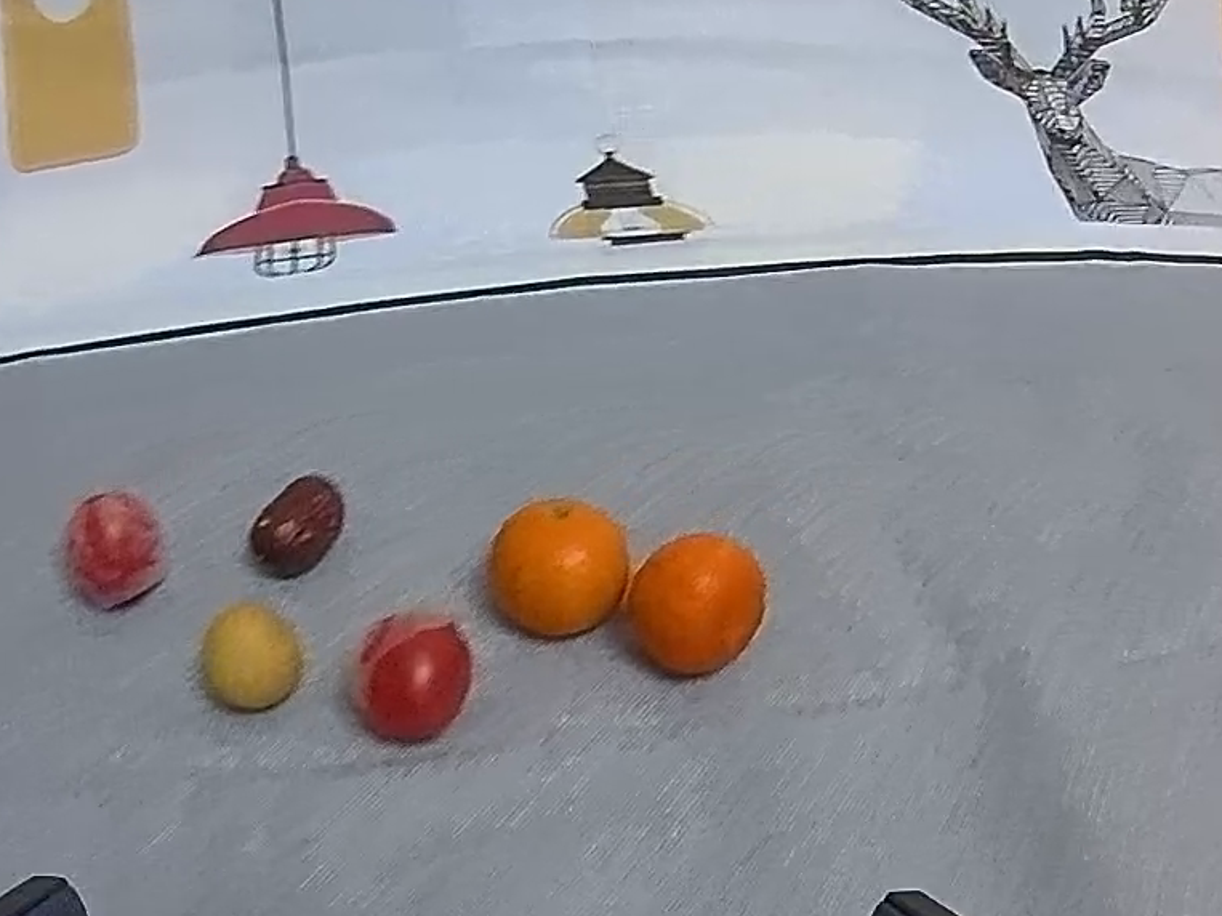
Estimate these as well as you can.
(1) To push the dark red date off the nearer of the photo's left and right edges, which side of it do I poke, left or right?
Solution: right
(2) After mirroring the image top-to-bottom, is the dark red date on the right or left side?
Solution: left
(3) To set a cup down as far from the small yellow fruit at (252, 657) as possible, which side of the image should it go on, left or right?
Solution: right
